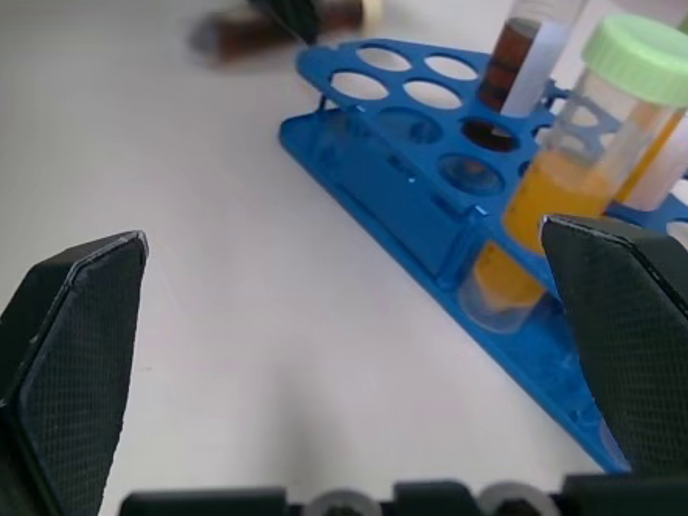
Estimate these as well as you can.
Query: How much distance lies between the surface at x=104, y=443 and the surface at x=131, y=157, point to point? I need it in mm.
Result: 205 mm
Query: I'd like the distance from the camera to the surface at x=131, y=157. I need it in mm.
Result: 262 mm
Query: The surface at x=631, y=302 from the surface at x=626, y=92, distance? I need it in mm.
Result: 115 mm
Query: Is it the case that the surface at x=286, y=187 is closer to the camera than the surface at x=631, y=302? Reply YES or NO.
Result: NO
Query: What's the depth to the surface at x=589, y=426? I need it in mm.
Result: 218 mm
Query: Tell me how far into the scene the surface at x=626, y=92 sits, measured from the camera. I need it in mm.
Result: 175 mm
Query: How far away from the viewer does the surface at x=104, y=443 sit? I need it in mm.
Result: 79 mm
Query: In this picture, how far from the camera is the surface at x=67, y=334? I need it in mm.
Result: 69 mm
